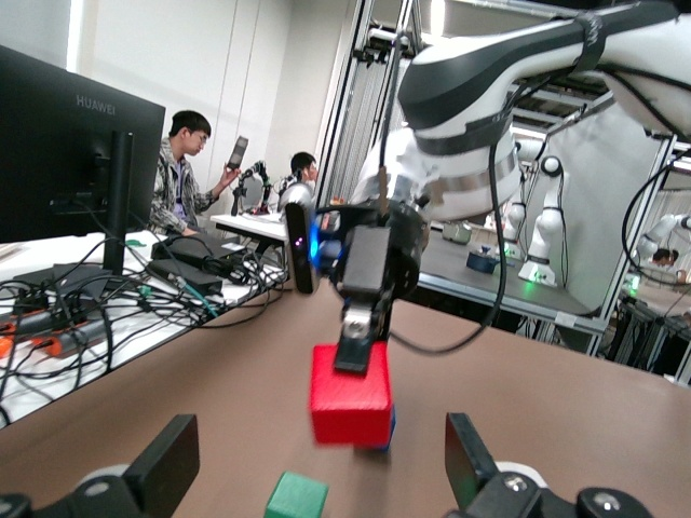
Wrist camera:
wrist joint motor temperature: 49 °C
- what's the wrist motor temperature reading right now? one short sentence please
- the wrist joint motor is at 49 °c.
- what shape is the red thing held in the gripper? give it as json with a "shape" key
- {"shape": "cube"}
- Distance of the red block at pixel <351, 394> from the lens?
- Around 307mm
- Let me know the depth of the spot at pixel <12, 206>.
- Around 753mm
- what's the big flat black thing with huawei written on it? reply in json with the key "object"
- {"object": "monitor"}
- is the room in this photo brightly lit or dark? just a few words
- brightly lit
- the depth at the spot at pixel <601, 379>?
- Around 1085mm
